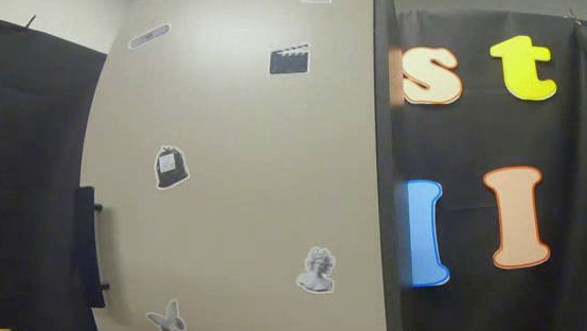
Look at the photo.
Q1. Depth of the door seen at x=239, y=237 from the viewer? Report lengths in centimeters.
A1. about 35 cm

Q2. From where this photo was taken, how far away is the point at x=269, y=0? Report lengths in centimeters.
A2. about 41 cm

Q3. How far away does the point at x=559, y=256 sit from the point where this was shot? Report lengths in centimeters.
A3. about 64 cm

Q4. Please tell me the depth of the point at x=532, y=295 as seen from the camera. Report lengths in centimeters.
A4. about 64 cm

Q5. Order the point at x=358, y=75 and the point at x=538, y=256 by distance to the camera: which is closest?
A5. the point at x=358, y=75

